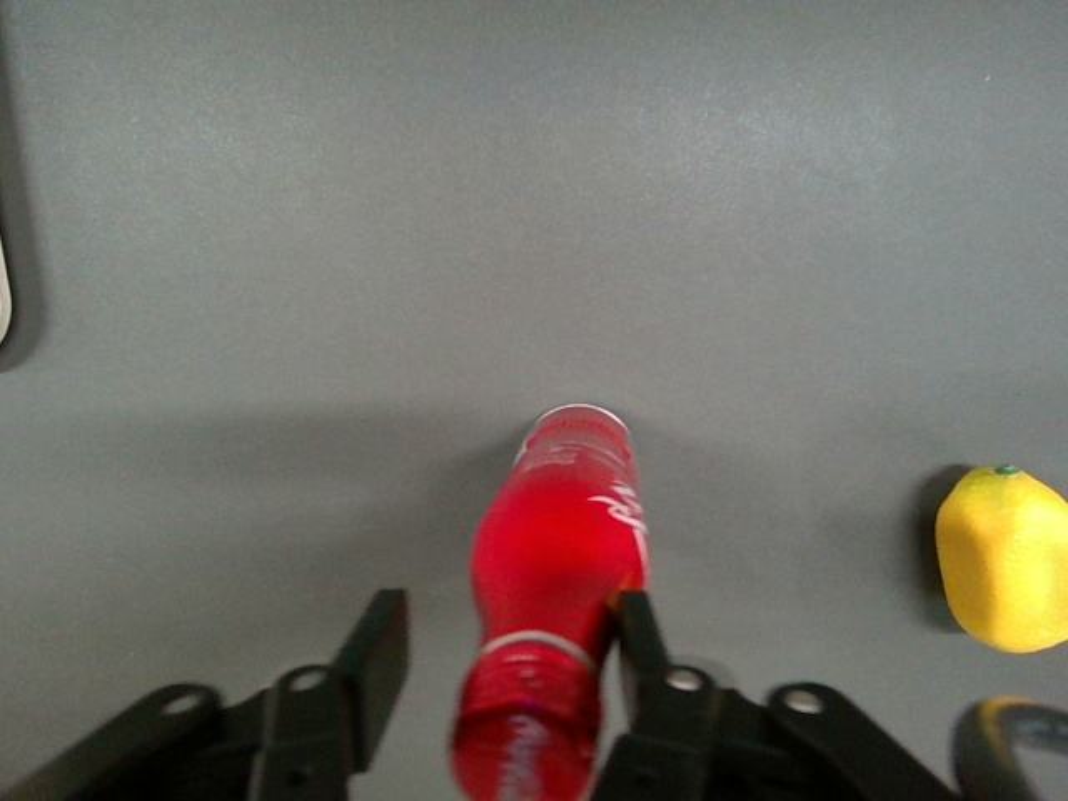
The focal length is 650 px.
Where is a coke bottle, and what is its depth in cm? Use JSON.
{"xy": [561, 586], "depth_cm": 14.3}
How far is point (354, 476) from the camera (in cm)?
30.1
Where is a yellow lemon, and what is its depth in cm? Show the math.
Position in the image: (1002, 558)
Edge pixels: (1000, 468), (1000, 649)
Span in the image = 649 - 468 = 181 px
Physical span ≈ 7.8 cm
Distance from the camera = focal length × physical span / span in the image = 650 × 7.8 / 181 = 28.0 cm
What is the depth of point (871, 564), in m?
0.308
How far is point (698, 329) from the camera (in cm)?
29.0
